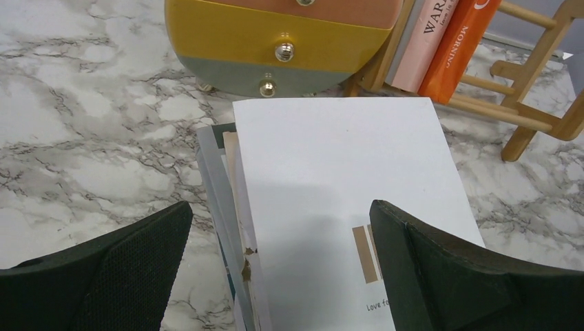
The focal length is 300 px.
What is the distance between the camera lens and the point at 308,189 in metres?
0.17

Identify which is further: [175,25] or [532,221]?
[532,221]

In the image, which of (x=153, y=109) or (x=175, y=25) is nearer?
(x=175, y=25)

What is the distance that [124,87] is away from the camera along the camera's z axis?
38.7 cm

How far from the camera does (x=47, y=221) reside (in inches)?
12.79

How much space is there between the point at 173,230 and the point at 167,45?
0.38m

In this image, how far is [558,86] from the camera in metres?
0.67

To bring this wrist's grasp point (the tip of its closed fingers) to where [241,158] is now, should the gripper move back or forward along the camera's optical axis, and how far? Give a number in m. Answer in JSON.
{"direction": "forward", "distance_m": 0.020}

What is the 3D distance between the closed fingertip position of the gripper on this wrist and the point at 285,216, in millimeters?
17

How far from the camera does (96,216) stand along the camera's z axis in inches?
13.37

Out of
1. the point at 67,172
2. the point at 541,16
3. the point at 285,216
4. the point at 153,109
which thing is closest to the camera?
the point at 285,216

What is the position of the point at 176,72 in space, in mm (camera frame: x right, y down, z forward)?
(-165, -134, 414)

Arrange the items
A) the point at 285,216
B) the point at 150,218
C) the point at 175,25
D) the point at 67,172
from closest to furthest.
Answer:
1. the point at 150,218
2. the point at 285,216
3. the point at 175,25
4. the point at 67,172

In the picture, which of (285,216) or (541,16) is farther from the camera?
(541,16)

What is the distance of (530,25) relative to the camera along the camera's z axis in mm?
635

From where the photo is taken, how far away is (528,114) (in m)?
0.52

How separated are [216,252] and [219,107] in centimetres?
19.5

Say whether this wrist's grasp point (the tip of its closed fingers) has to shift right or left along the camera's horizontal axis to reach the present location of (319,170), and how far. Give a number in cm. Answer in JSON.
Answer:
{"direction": "right", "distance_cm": 2.2}

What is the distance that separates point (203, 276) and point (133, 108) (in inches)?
9.10

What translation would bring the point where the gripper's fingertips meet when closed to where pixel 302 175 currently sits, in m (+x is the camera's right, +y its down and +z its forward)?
(0.012, -0.015, 0.026)

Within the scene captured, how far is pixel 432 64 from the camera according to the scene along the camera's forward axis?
33.6cm

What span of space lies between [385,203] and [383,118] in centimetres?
9.1

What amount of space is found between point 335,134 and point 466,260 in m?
0.12

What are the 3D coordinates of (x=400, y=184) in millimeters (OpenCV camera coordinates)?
(69, 10, 194)

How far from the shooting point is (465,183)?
20.31 inches

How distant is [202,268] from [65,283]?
1.025 feet

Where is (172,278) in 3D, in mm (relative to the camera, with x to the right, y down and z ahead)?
(-51, 46, 123)
